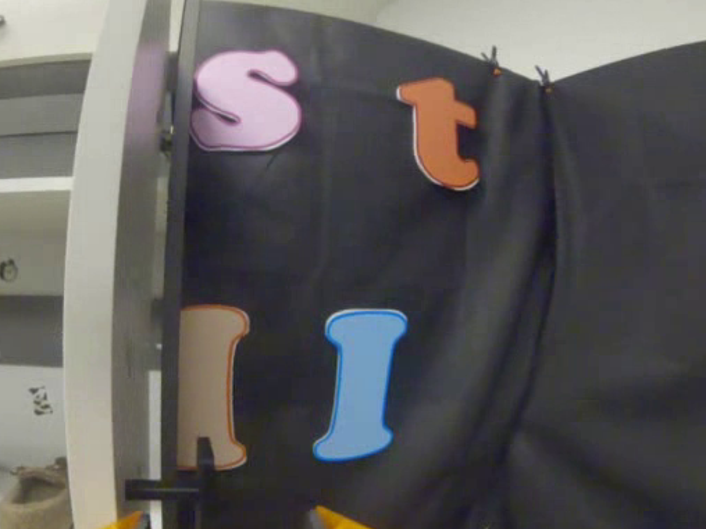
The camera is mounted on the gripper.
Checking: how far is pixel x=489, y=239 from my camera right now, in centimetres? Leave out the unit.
88.3
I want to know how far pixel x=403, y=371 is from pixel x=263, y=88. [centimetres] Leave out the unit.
62.3
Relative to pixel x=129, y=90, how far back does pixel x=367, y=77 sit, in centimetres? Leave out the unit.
70.7
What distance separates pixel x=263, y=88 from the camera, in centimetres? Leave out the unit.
73.9
